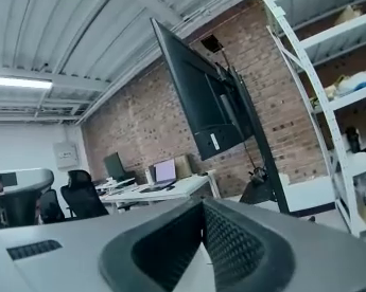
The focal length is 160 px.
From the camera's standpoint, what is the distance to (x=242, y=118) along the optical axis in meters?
1.01

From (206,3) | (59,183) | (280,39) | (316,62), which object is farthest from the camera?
(59,183)

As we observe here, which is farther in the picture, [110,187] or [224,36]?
[110,187]

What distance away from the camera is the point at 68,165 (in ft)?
11.99

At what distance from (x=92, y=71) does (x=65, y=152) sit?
7.482 feet

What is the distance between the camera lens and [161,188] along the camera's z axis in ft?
5.32

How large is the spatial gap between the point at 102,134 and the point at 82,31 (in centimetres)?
215.5

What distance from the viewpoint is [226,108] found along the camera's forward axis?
33.69 inches

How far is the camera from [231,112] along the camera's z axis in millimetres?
889

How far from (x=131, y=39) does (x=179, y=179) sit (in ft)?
7.05

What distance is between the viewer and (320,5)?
0.76m

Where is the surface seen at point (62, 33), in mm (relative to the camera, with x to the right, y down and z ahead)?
(-1628, -1374, 1522)

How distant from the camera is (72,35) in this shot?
1.63 metres

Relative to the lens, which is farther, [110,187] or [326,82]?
[110,187]

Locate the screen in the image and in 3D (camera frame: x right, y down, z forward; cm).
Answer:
(198,98), at (6.5, -20.1, 64.2)

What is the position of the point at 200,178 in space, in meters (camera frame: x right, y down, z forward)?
(0.169, 0.332, 1.628)

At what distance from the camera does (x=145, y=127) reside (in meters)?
2.51

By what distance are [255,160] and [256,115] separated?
0.79 metres
